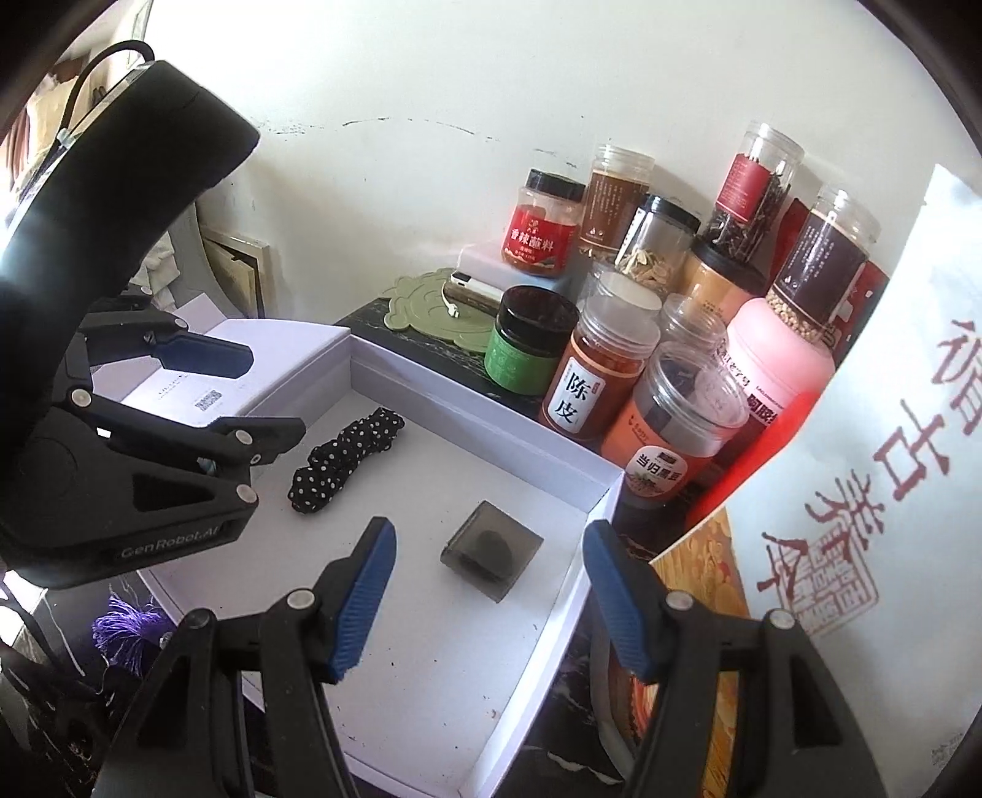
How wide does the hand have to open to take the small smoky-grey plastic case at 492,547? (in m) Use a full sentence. Width-wise, the small smoky-grey plastic case at 492,547 comes in at 0.045 meters.
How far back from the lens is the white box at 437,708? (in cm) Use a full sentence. Seen from the camera, the white box at 437,708 lies at a depth of 16.5 centimeters.
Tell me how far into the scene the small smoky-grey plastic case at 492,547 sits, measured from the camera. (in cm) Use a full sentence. The small smoky-grey plastic case at 492,547 sits 20.9 centimeters from the camera.
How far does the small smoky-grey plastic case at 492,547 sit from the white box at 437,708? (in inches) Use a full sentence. A straight line from the white box at 437,708 to the small smoky-grey plastic case at 492,547 would be 4.0 inches long.
